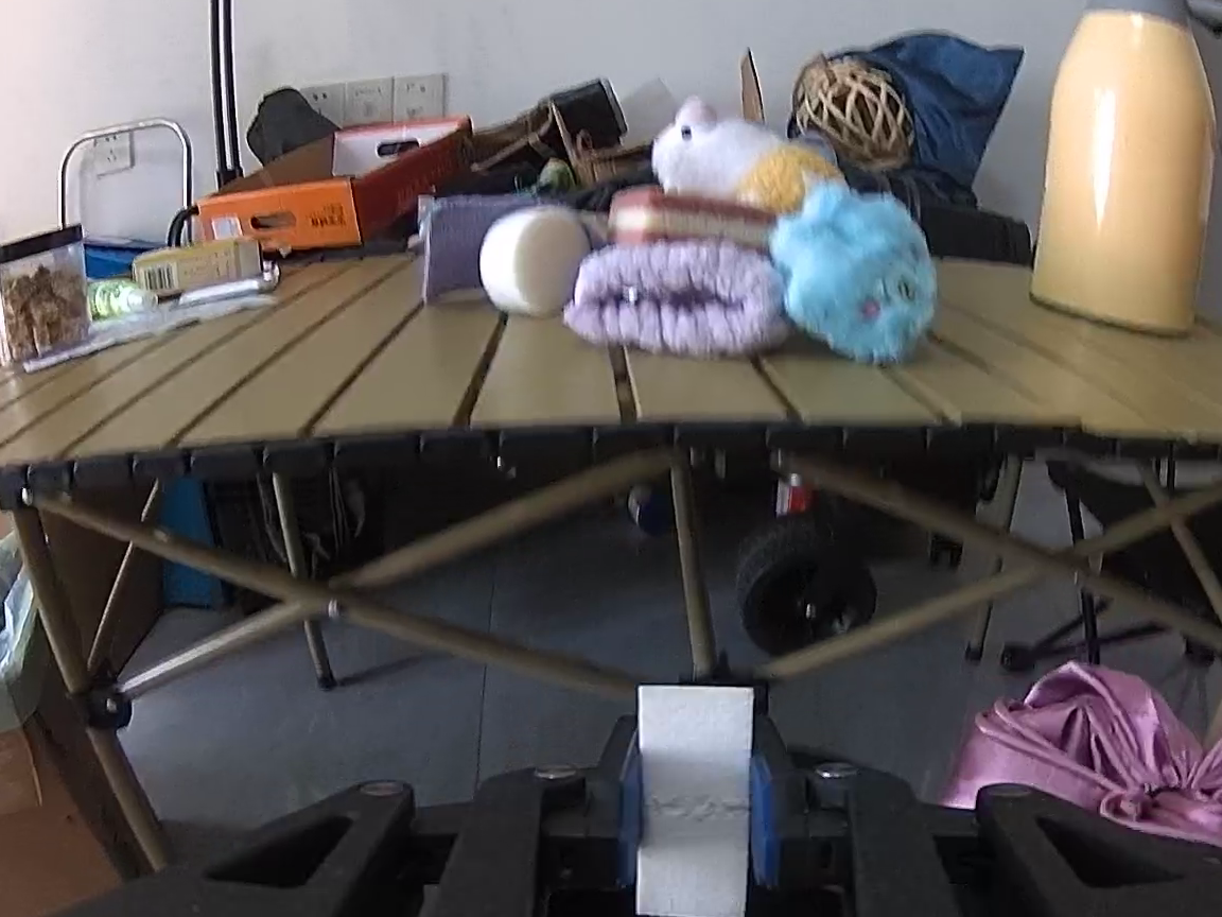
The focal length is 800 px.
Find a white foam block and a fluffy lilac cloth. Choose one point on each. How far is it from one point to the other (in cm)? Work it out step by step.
White foam block: pixel (693, 730), depth ≈ 12.7 cm
Fluffy lilac cloth: pixel (704, 299), depth ≈ 34.6 cm
Offset in the image plane ≈ 14.0 cm
Depth offset = 34.6 − 12.7 = 21.9 cm
Straight-line distance = √(offset in the image plane² + depth offset²) = √(14.0² + 21.9²) = 26.0 cm
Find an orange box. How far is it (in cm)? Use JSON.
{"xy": [333, 193], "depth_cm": 70.1}
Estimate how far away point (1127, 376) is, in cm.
38.5
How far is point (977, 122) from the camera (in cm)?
106.1
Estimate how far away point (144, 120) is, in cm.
99.3
